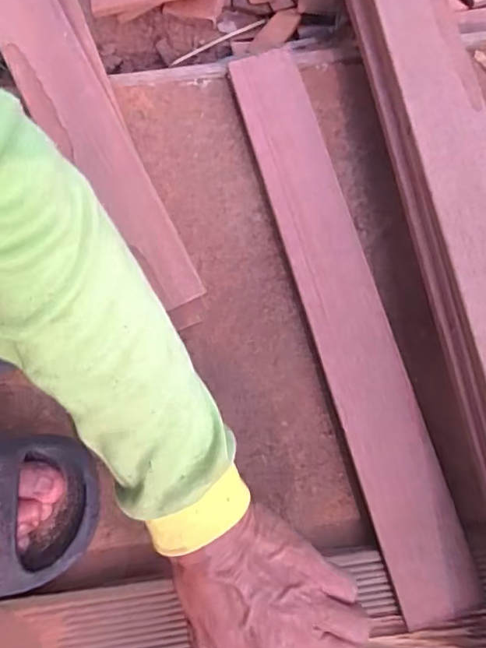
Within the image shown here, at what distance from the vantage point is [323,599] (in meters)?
0.30

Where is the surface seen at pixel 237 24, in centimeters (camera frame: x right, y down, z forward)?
(-0.7, -34.9, 57.4)

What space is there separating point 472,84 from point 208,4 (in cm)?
31.2

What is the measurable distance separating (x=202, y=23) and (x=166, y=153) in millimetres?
189

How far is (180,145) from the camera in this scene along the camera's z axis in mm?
483

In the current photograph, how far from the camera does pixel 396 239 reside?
45.9 centimetres

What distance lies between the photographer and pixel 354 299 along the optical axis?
1.398 ft

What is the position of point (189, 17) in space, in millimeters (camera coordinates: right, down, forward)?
(-60, -346, 558)

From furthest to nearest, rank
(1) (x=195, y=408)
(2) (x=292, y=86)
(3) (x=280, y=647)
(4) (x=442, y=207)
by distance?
(2) (x=292, y=86), (4) (x=442, y=207), (3) (x=280, y=647), (1) (x=195, y=408)

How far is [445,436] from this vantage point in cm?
42.5

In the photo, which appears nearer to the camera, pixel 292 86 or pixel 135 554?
pixel 135 554

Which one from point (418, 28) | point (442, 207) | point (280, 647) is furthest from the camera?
point (418, 28)

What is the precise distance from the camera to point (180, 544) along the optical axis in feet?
0.92

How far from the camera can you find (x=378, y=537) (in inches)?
15.40

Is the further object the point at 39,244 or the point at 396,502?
the point at 396,502

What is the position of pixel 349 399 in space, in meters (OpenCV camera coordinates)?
(0.086, 0.060, 0.410)

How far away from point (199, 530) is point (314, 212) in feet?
0.92

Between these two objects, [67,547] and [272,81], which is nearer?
[67,547]

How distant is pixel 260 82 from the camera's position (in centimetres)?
46.8

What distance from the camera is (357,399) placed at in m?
0.41

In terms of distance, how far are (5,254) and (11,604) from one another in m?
0.33

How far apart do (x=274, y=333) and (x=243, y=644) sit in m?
0.23

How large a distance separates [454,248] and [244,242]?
18.5 cm
